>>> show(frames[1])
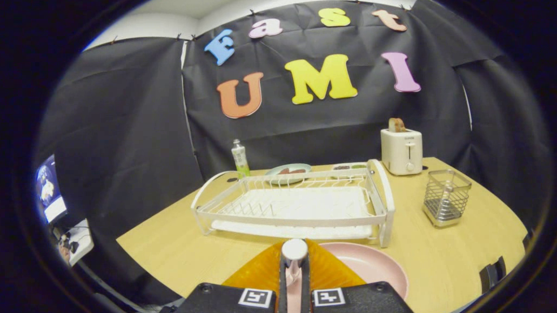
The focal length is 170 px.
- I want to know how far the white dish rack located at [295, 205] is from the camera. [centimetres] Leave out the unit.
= 42.5
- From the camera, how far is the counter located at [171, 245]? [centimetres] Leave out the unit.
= 31.9
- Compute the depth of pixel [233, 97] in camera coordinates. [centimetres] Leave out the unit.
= 96.1
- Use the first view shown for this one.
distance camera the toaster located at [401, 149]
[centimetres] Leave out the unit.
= 47.4
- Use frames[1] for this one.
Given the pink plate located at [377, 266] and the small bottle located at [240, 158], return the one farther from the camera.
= small bottle
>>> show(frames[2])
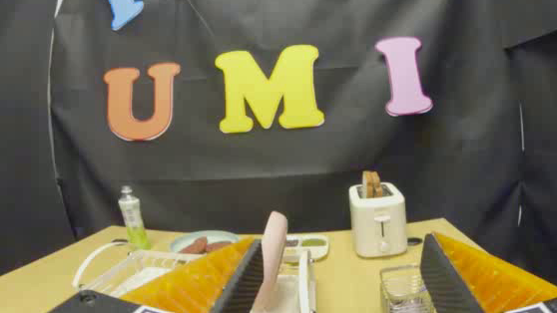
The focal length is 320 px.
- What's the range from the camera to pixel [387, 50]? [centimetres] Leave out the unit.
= 96.4
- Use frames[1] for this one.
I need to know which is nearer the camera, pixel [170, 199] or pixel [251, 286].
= pixel [251, 286]
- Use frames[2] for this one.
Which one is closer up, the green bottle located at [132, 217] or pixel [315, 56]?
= green bottle located at [132, 217]
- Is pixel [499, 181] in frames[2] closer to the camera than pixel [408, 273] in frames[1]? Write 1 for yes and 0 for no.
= 0
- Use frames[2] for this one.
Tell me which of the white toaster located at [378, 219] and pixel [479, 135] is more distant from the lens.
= pixel [479, 135]
